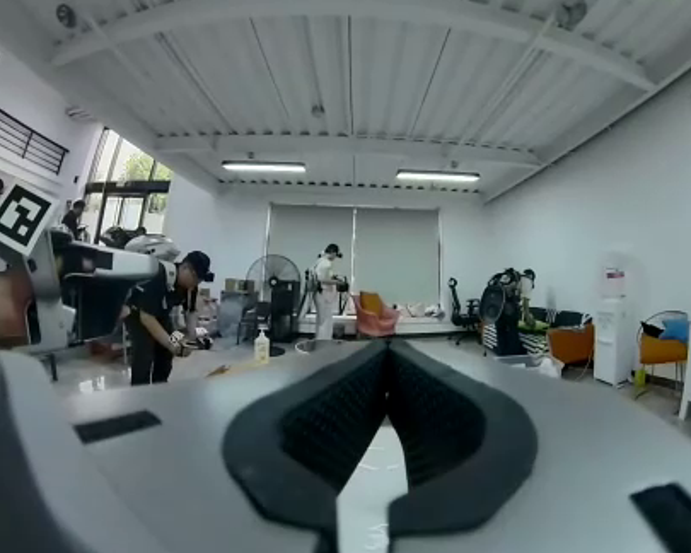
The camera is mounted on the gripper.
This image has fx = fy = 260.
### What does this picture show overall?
A wide-angle view from a dark gripper over a pale surface, looking into a bright white room where several people are busy among chairs and fans.

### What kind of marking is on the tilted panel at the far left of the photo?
A black-and-white square marker pattern

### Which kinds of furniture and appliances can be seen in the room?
Chairs, a table, fans, a water dispenser, ceiling lights

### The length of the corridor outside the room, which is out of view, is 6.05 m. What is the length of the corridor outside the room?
6.05 m

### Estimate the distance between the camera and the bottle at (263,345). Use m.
Roughly 2.0 m

